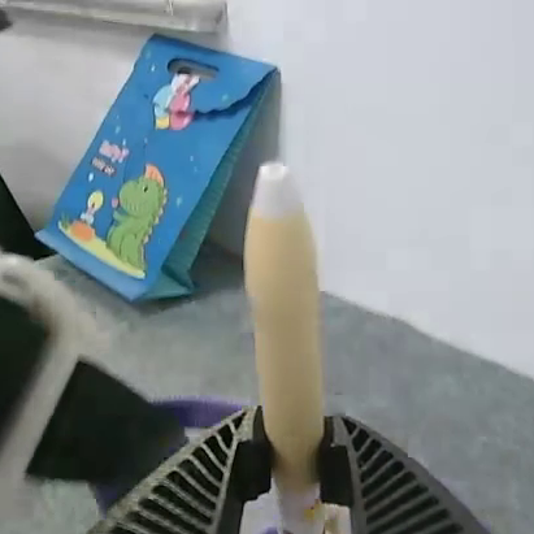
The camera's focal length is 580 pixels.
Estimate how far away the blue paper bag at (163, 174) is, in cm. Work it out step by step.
True size ≈ 26.5 cm
Endpoints: (103, 284), (231, 53)
Size in the image = sqrt((231 - 103)^2 + (284 - 53)^2) = 264 px
Depth = focal length * true size / size in the image = 580 * 26.5 / 264 = 58.2 cm
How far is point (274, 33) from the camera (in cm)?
55.3
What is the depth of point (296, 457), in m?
0.115
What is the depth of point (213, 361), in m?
0.505
